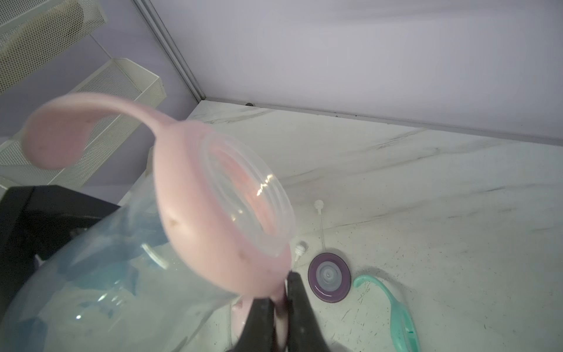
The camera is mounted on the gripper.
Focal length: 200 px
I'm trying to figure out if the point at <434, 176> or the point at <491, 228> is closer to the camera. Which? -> the point at <491, 228>
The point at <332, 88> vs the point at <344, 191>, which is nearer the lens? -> the point at <344, 191>
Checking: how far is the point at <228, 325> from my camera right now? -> 332 millimeters
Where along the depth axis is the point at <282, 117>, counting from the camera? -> 565 millimeters
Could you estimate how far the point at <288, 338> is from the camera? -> 66 millimeters
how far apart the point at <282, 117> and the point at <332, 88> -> 149 millimeters
